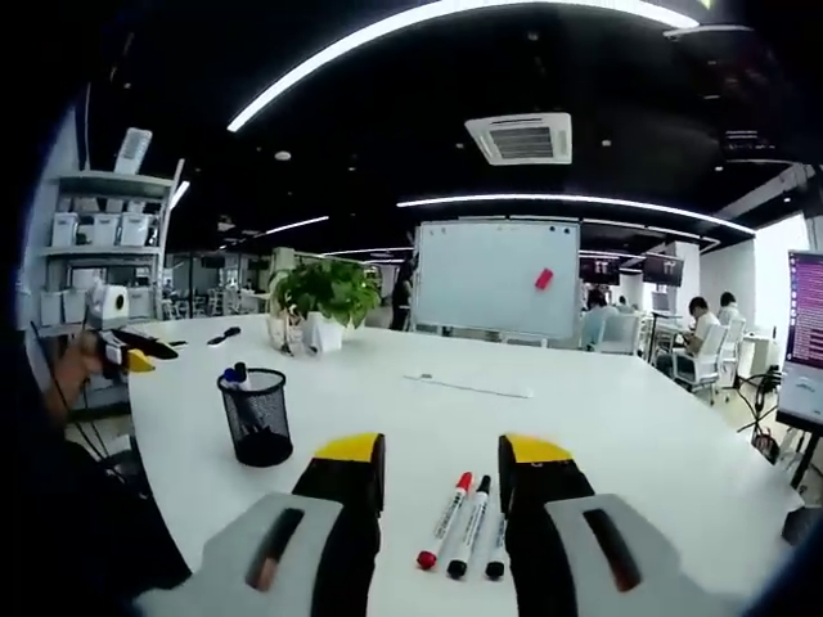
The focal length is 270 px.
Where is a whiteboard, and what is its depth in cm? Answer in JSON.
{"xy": [481, 266], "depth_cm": 144.0}
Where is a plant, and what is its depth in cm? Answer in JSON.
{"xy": [332, 288], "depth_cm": 76.4}
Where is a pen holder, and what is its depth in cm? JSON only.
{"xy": [255, 410], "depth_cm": 23.2}
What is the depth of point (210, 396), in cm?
37.1
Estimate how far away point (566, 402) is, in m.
0.488
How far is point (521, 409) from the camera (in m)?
0.467
